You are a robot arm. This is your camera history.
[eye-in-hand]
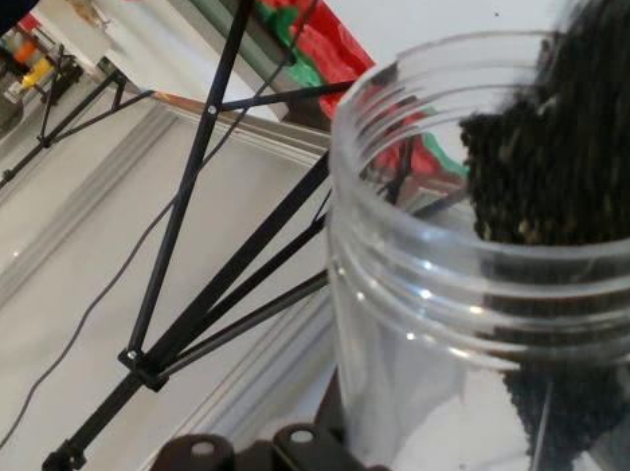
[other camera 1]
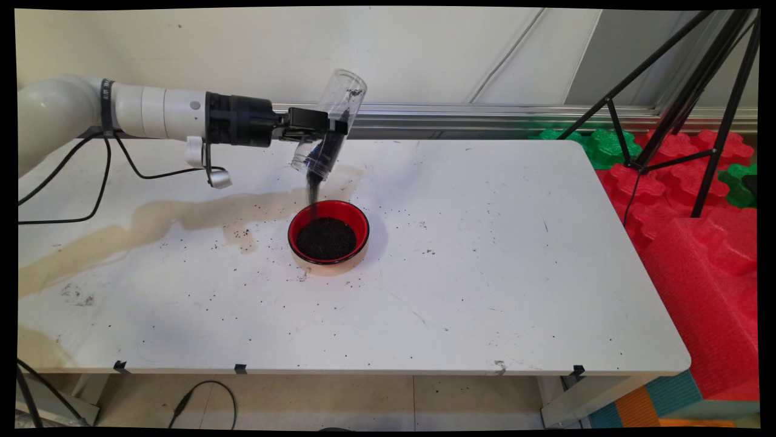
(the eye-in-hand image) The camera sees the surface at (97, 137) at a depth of 10.4 ft.
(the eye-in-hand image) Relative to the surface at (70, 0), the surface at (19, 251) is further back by 3.3 ft.
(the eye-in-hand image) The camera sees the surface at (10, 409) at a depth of 7.0 ft.
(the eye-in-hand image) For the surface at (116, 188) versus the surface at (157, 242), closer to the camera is the surface at (157, 242).
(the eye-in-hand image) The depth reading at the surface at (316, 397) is 3.7 ft.
